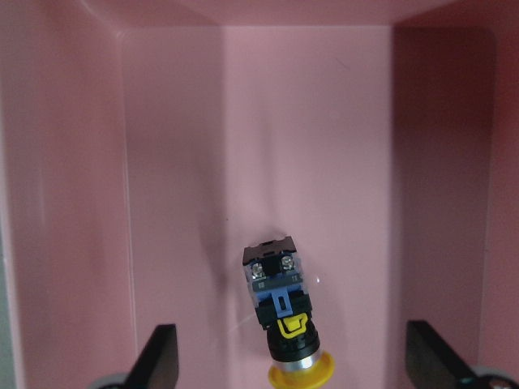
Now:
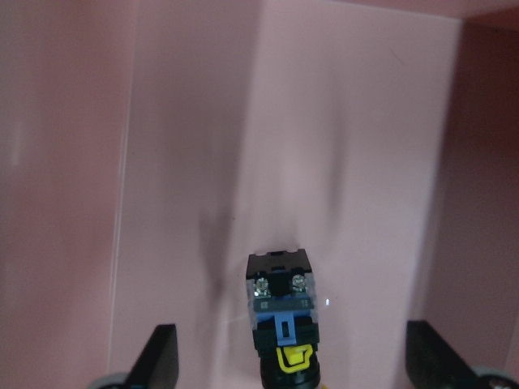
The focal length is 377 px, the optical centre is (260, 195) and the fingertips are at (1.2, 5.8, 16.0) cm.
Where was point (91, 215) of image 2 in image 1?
[106, 233]
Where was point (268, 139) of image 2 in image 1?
[245, 149]
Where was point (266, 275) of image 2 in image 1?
[259, 260]
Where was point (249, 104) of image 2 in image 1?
[225, 122]
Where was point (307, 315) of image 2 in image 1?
[299, 289]
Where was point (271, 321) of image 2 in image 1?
[269, 298]
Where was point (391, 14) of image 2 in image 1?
[332, 30]
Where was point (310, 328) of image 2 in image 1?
[302, 299]
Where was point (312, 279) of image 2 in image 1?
[298, 257]
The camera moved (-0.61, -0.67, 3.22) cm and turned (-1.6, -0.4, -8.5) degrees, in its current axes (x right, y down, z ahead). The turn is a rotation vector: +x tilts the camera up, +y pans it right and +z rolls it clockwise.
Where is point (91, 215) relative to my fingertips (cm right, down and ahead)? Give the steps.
Same point in image 1: (106, 233)
Lens distortion: small
Corrected for the turn = (106, 233) rotated by (1.6, 0.4, 8.5) degrees = (106, 199)
Parallax in y = 199 - 215 = -16 px
Pixels from centre = 199 - 195 = 4 px
Depth = (focal length × move down - pixels from centre × move ahead) / parallax = (377 × (-0.67) - 4 × 3.22) / (-16) = (-252.59 - 12.88) / (-16) = -265.47 / (-16) = 16.6 cm
Right of the camera = (x - centre x) × depth / focal length = (91 - 260) × 16.6 / 377 = -7.4 cm
Down from the camera = (y - centre y) × depth / focal length = (215 - 195) × 16.6 / 377 = 0.9 cm
Offset = (right, down, depth) - fingertips = (-7.4, 0.9, 16.6) - (1.2, 5.8, 16.0) = (-8.6, -4.9, 0.6) cm
Would closing now pinch that exact spot? no
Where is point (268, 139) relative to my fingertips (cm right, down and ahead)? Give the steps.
Same point in image 1: (245, 149)
Lens distortion: small, but the parallax is too slight for a reliable depth
Estimated depth ≈ 18.7 cm
Right of the camera = (x - centre x) × depth / focal length = (268 - 260) × 18.7 / 377 = 0.4 cm
Down from the camera = (y - centre y) × depth / focal length = (139 - 195) × 18.7 / 377 = -2.8 cm
Offset = (right, down, depth) - fingertips = (0.4, -2.8, 18.7) - (1.2, 5.8, 16.0) = (-0.8, -8.6, 2.7) cm
Would closing now pinch that exact spot? no
